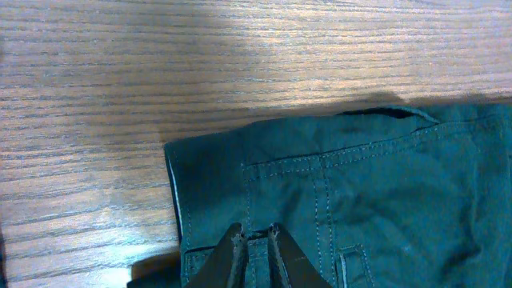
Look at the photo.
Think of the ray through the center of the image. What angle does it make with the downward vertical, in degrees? About 16°.
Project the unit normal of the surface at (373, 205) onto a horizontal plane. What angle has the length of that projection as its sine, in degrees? About 3°.
